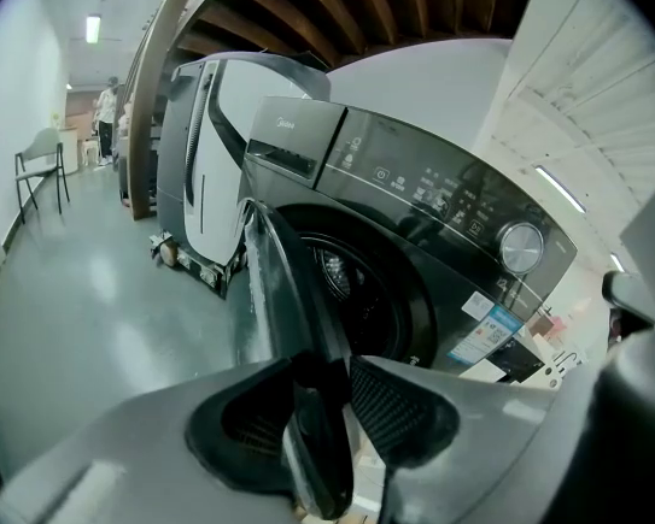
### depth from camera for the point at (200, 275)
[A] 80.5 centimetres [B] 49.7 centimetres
A

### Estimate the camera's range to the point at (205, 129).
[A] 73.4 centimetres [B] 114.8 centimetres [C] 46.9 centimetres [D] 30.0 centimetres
C

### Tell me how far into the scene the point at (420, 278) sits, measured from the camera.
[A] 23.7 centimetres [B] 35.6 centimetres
A

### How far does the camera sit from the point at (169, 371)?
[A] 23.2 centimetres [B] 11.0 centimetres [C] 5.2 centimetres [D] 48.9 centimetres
D

